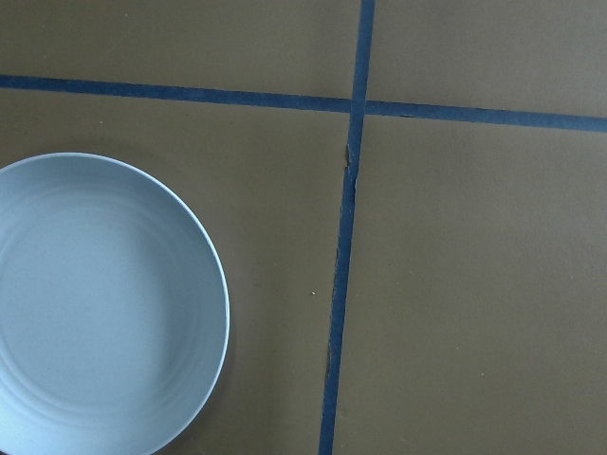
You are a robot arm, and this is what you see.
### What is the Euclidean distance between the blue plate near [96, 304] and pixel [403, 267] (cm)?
around 23.5 cm

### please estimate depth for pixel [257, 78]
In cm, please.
around 32.7 cm

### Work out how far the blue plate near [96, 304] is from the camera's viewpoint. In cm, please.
around 33.6 cm

